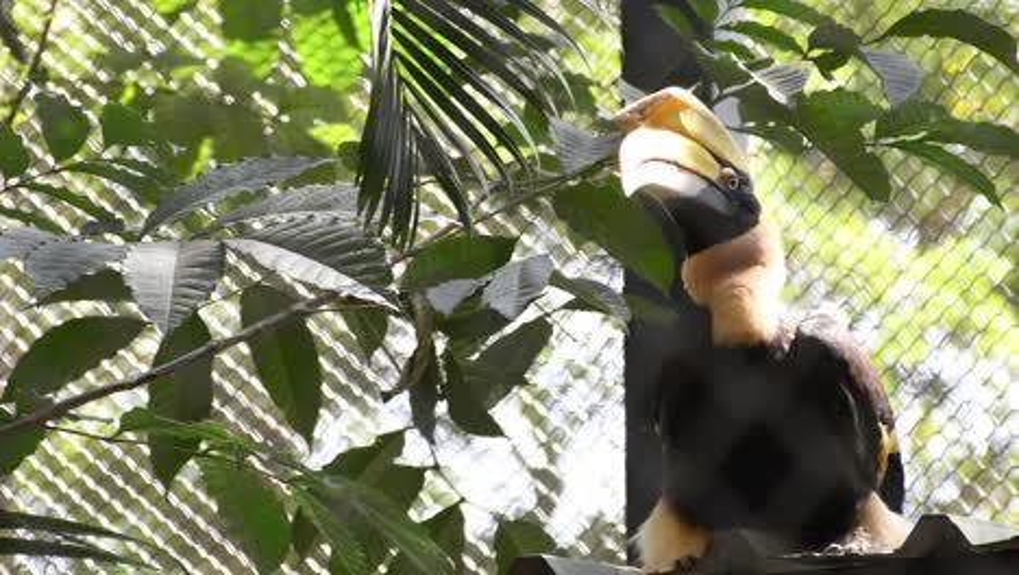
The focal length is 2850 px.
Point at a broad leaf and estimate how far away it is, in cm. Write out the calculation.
Position in the image: (227, 186)
Edges: (142, 227), (327, 160)
Size in pixels = √((327 - 142)² + (227 - 160)²) = 197 px
Physical size ≈ 17.0 cm
Depth = focal length · physical size / size in pixels = 2850 · 17.0 / 197 = 245.9 cm
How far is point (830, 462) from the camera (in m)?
2.784
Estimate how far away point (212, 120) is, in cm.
301.9
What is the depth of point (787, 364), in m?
2.810
